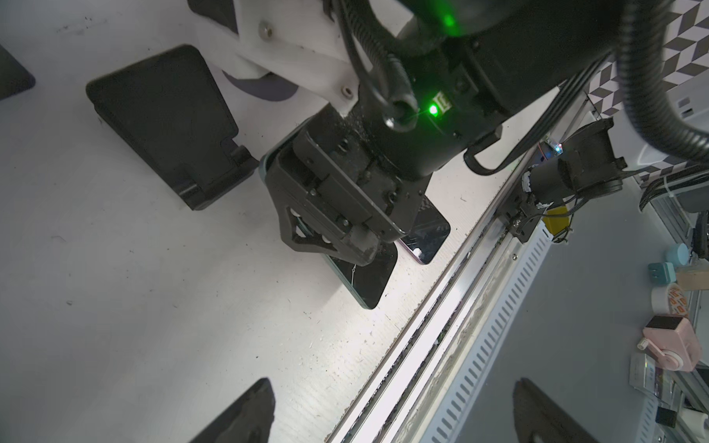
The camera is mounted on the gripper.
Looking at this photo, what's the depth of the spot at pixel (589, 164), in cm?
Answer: around 32 centimeters
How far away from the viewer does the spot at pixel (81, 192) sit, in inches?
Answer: around 10 inches
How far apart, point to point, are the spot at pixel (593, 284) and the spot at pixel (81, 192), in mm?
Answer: around 696 millimeters
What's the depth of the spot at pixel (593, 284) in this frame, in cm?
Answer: around 42 centimeters
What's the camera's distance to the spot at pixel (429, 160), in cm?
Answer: around 13 centimeters
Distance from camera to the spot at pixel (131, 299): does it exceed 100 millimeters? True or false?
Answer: true
